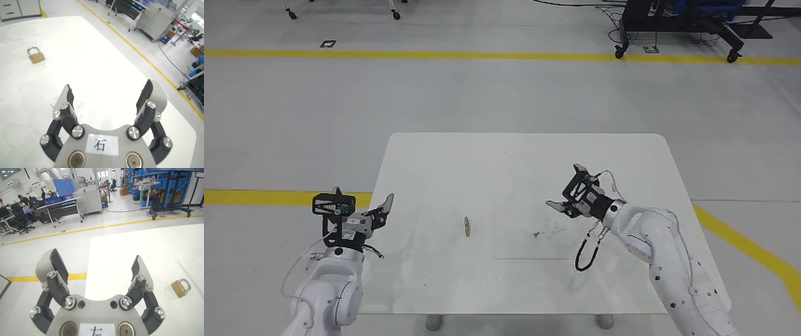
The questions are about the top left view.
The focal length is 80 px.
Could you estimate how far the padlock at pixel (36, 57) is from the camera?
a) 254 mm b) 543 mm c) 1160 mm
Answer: a
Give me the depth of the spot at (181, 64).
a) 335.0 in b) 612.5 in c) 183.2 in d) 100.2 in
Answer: d
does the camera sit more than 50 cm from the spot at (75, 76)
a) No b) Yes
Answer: a
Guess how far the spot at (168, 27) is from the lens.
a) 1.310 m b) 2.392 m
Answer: b
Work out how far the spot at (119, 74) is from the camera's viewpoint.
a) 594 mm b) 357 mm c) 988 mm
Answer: b
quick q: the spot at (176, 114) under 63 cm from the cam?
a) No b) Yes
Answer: b
